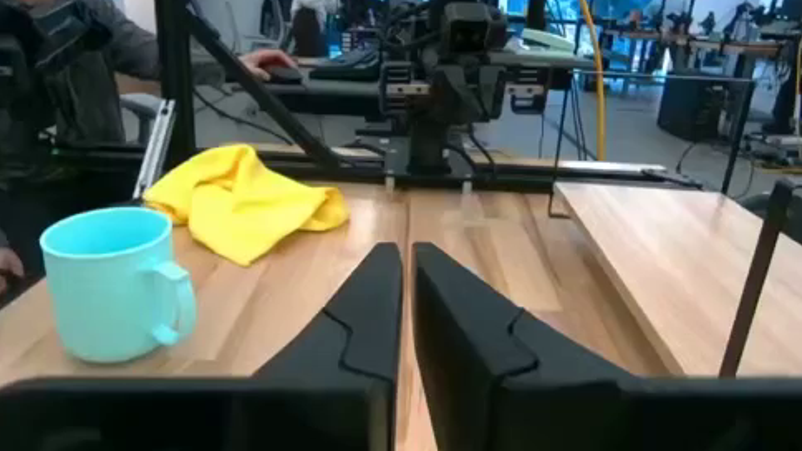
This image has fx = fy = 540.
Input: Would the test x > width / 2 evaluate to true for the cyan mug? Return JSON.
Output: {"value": "no"}
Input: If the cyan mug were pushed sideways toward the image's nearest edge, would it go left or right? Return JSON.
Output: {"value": "left"}
